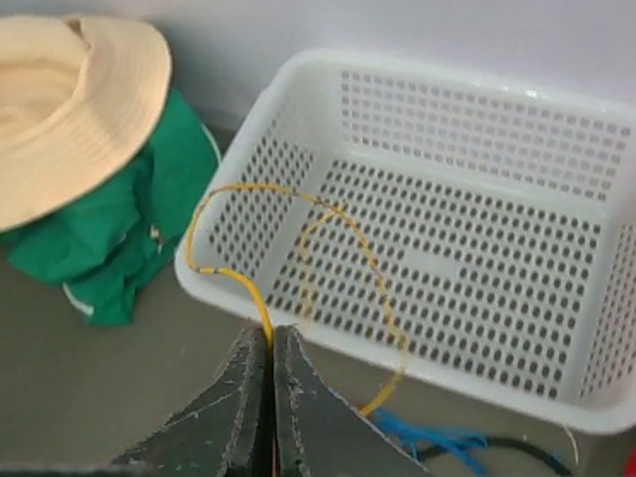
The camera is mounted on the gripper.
From the camera, the spot at pixel (484,276) is more distant than the spot at pixel (585,441) by eight centimetres.
As for the white basket at (597,400) and the spot at pixel (341,241), the farther away is the spot at pixel (341,241).
From the lens, the spot at pixel (103,438) is about fifty-six centimetres away.
Of the spot at pixel (11,291) and the spot at pixel (170,433), the one with the larger depth is the spot at pixel (11,291).
